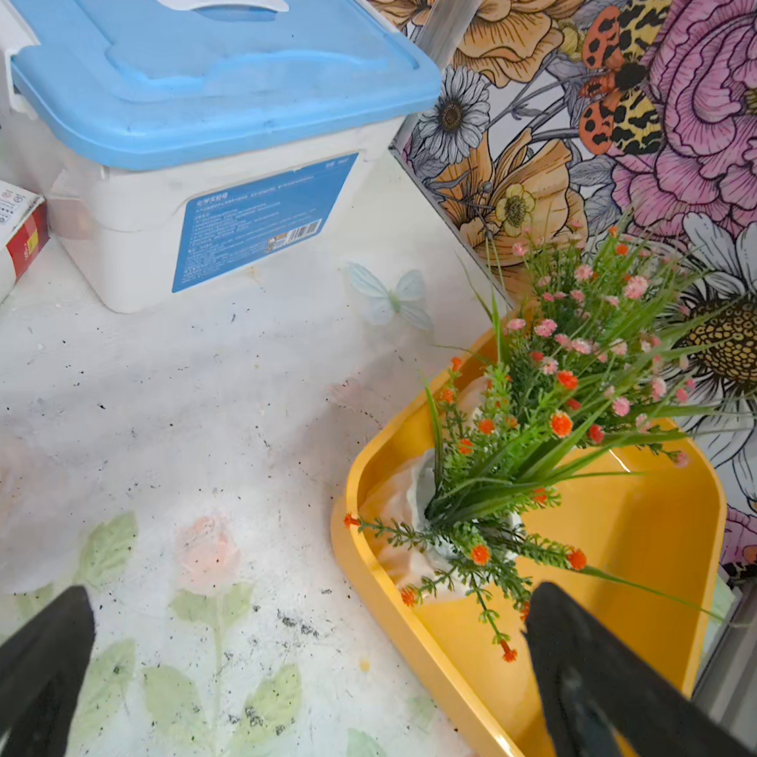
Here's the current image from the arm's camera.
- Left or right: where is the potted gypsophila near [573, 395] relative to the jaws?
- right
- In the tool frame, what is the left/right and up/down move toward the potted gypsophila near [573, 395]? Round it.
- right: 0.15 m; down: 0.04 m
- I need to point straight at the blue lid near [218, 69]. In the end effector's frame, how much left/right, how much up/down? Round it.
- left: 0.06 m; up: 0.12 m
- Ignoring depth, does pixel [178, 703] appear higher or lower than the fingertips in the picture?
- lower
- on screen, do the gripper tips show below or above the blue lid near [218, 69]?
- below
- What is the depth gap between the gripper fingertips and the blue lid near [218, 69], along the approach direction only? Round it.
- approximately 0.26 m
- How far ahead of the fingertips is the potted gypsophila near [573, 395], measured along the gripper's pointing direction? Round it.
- approximately 0.16 m
